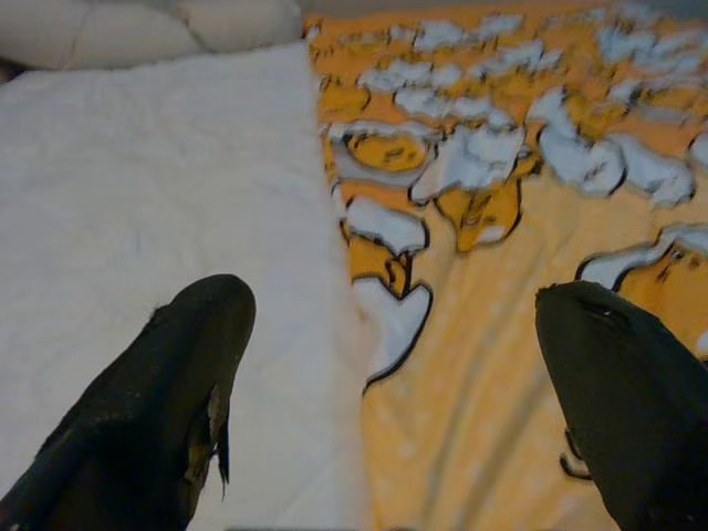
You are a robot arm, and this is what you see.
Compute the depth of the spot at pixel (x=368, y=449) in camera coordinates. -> 28.9 centimeters
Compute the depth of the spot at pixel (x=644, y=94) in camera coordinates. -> 69.8 centimeters
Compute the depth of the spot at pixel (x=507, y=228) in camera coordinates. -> 44.5 centimeters
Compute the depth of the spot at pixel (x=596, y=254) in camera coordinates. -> 40.6 centimeters
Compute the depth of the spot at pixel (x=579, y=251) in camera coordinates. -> 41.2 centimeters
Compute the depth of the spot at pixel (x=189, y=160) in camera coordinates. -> 65.8 centimeters
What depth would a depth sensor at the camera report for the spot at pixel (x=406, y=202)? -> 50.3 centimeters
